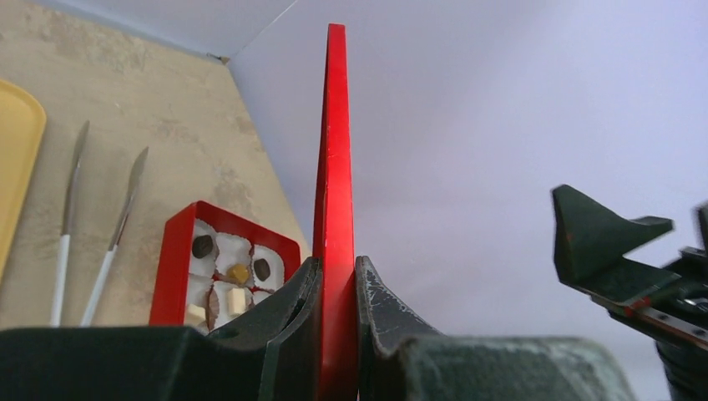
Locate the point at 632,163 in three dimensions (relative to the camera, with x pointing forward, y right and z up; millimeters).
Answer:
(530, 408, 61)

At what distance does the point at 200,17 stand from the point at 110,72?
222 mm

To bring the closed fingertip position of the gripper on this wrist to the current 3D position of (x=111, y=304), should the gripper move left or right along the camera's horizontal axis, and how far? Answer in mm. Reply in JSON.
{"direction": "left", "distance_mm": 261}

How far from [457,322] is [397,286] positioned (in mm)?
126

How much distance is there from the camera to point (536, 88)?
573mm

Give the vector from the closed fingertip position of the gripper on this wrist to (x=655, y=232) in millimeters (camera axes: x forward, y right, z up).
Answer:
(133, 243, 2)

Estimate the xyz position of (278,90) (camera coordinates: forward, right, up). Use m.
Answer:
(0.769, -0.174, 0.243)

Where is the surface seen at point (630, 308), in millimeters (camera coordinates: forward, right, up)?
(233, 179, -69)

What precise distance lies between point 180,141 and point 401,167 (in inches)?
14.95

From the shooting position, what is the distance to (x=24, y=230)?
1.147ft

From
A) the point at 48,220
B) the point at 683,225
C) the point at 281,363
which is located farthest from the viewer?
the point at 683,225

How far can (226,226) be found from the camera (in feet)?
1.748

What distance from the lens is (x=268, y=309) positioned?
3.46 inches

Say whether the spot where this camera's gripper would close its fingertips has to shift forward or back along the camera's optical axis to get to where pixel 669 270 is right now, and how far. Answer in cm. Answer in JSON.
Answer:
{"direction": "forward", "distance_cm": 11.5}

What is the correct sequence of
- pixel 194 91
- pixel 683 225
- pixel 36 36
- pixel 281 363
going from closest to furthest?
pixel 281 363 < pixel 36 36 < pixel 683 225 < pixel 194 91

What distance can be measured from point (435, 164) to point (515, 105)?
0.163 metres

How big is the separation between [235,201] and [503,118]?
1.551ft

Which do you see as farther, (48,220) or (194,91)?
(194,91)

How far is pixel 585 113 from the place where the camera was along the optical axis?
1.801 ft

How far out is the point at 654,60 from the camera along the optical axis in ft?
1.672

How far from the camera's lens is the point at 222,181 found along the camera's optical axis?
2.000ft

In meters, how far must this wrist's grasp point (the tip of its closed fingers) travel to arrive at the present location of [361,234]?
0.574

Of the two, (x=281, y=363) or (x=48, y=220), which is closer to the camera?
(x=281, y=363)

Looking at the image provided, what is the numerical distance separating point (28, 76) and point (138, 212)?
196mm

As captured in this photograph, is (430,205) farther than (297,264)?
Yes

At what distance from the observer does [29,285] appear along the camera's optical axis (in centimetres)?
33.4

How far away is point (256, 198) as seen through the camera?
2.176 feet
